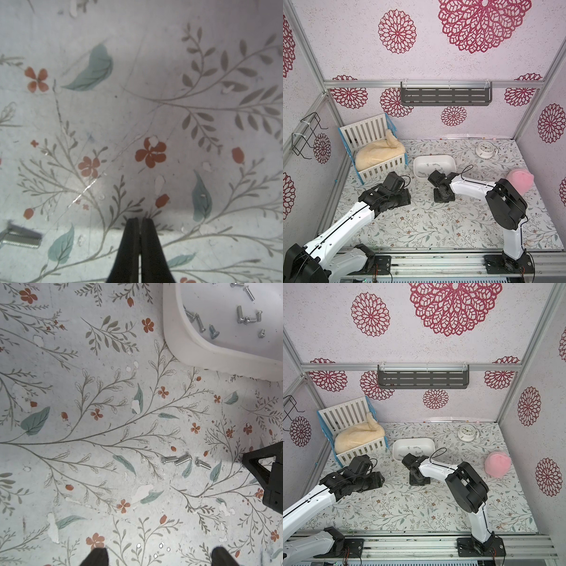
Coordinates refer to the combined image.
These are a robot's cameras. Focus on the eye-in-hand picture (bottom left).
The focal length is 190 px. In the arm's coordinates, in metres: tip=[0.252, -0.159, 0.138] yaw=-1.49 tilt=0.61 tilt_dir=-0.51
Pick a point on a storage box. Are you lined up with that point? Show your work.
Storage box: pixel (197, 350)
Going straight down, the gripper lands at: (121, 500)
Offset right in the image ~ 0.073 m
Offset up in the image ~ 0.153 m
Image right, in the arm's axes = (cos(yaw), sin(yaw)) = (cos(-1.49), sin(-1.49)) = (0.081, -0.997)
Image up, in the arm's axes = (-sin(yaw), cos(yaw)) = (0.997, 0.081)
Move = offset right * image right + offset up * image up = 0.073 * (0.081, -0.997) + 0.153 * (0.997, 0.081) = (0.158, -0.060) m
New position = tip + move = (0.252, -0.159) + (0.158, -0.060) = (0.410, -0.219) m
Distance to move = sqrt(0.158**2 + (-0.060)**2) = 0.169 m
Lined up (within 0.02 m)? 0.169 >= 0.02, so no
